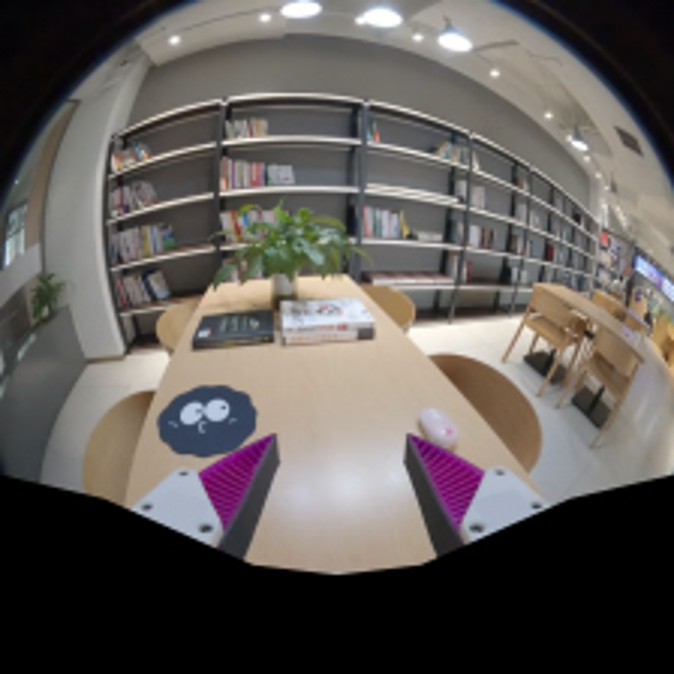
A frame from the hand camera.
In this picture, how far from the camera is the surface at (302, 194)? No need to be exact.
Approximately 203 centimeters
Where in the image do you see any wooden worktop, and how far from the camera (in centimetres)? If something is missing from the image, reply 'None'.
(317, 422), 48 centimeters
